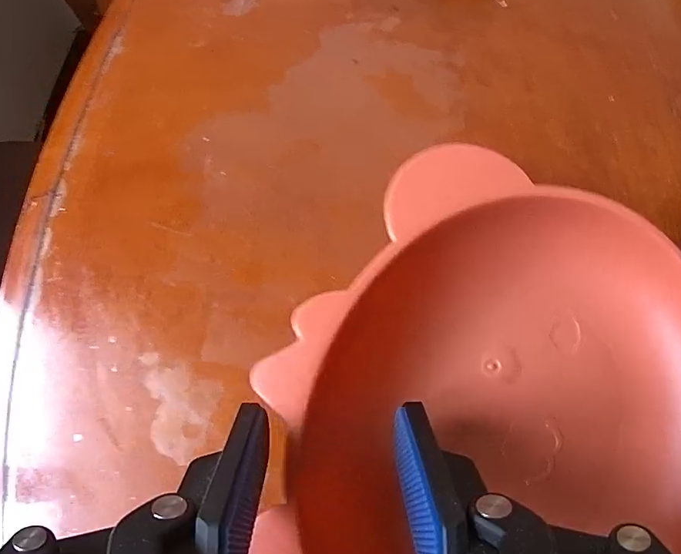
**Need depth of the spot at (123, 341) from the camera.**
150mm

**How far is the bench at (340, 64) located from the spot at (103, 148)?**
108mm

**ok so the spot at (103, 148) and the spot at (584, 290), which one is further away from the camera in this shot**
the spot at (103, 148)

**Please report the distance between the lens and the bench at (340, 64).**
188mm

